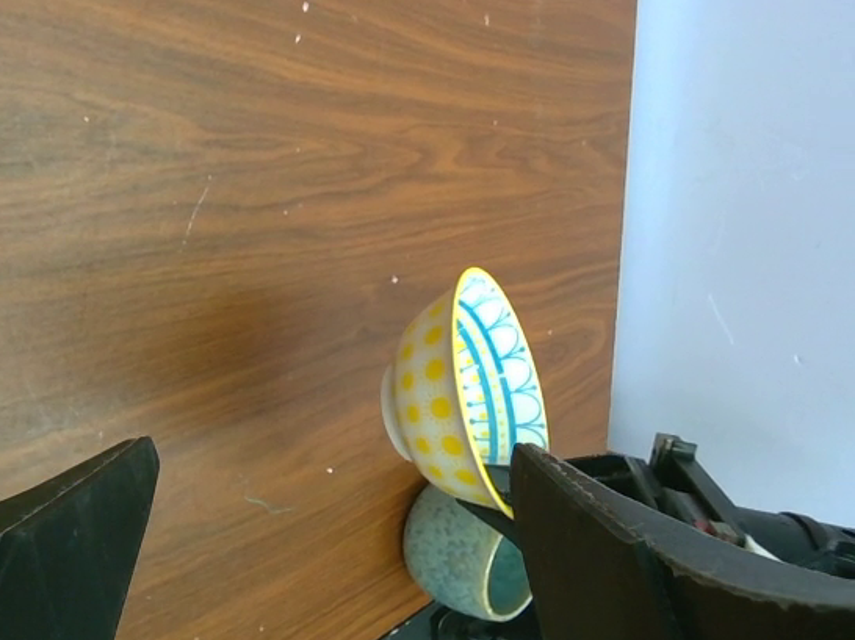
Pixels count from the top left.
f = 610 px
I want to add a text label beside the teal mug on its side facing the gripper. Should it go to the left or right of the teal mug? -> left
Turned upside down, would this picture show the teal mug on the gripper's left? -> yes
